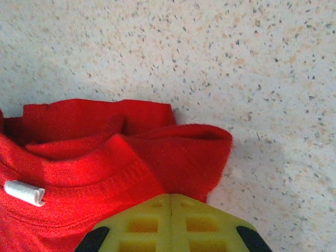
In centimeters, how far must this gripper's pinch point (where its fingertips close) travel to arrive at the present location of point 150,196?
3.4

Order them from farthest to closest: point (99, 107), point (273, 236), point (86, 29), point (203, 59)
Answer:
1. point (86, 29)
2. point (99, 107)
3. point (203, 59)
4. point (273, 236)

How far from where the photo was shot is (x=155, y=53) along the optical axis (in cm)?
16.5

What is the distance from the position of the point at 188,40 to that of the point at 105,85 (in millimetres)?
80

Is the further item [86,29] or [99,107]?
[86,29]

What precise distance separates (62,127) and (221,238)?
17.1 cm

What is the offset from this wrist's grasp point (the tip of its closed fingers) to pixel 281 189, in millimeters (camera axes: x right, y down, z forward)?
(65, 2, 28)

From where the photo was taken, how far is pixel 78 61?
19.7 cm

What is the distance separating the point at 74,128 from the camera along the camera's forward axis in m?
0.180

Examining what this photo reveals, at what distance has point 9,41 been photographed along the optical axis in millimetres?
245

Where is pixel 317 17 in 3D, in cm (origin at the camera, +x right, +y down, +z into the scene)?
(9.1, -6.8, 12.5)

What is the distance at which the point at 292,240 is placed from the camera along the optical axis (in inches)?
4.54

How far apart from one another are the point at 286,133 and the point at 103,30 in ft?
0.576

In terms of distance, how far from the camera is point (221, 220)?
2.62 inches

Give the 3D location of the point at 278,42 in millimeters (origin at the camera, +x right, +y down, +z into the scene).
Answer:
(70, -55, 131)

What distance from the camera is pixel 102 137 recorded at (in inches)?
6.11

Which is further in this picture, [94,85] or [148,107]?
[94,85]

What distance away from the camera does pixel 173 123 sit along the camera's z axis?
0.489 ft

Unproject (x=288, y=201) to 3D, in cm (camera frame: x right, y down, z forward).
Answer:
(7.0, 4.3, 11.8)

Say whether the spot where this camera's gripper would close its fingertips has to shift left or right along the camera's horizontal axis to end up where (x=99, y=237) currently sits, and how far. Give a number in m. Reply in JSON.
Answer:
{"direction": "left", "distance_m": 0.021}

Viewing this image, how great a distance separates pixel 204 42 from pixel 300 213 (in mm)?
127

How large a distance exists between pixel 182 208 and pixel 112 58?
0.491 feet

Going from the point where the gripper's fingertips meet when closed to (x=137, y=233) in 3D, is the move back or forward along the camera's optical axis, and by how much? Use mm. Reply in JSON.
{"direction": "back", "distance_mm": 33}

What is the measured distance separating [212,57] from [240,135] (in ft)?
0.195

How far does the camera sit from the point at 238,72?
139mm

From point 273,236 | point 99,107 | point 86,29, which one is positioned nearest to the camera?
point 273,236

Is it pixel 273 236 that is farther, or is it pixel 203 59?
pixel 203 59
